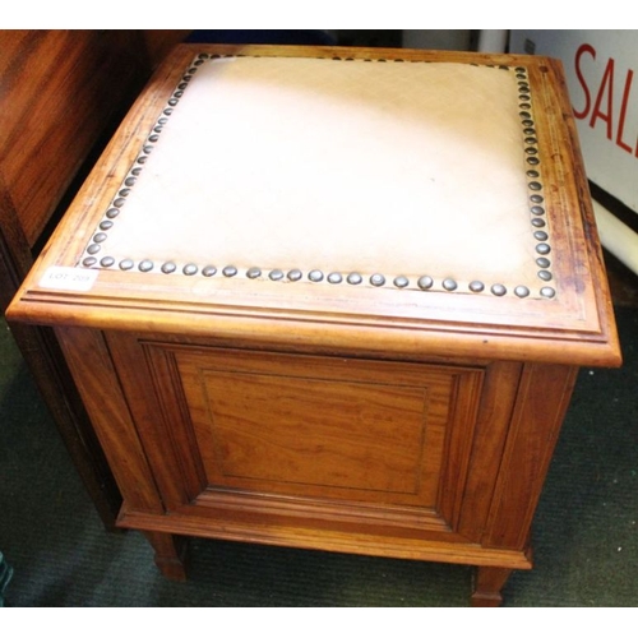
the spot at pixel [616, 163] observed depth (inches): 55
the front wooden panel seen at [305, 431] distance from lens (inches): 38
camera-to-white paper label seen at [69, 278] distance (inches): 35
